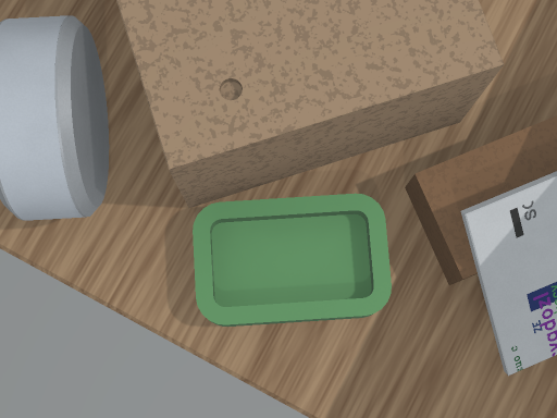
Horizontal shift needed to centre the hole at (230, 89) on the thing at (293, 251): 62 mm
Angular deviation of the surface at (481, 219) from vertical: 57 degrees
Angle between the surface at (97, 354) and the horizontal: 0 degrees
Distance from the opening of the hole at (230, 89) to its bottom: 4 mm
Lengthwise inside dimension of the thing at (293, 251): 71 mm
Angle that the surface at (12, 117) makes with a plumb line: 76 degrees
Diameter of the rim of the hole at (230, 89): 9 mm
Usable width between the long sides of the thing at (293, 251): 39 mm
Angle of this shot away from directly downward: 11 degrees
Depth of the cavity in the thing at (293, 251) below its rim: 9 mm
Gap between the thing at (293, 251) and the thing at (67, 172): 41 mm
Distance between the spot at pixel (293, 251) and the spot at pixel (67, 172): 111 mm
